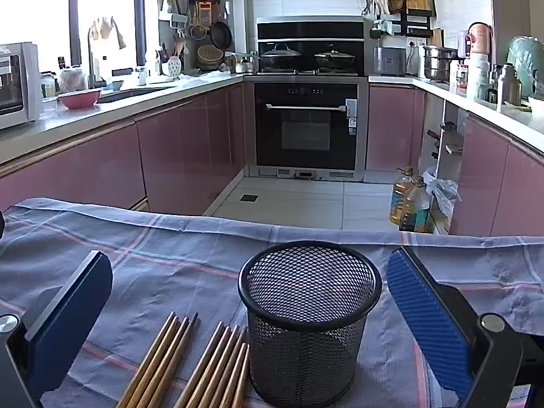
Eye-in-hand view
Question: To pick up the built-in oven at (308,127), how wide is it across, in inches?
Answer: Maybe 34.9 in.

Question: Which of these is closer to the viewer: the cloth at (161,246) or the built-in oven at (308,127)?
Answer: Going with the cloth.

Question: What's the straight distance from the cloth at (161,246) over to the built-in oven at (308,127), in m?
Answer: I get 2.149 m.

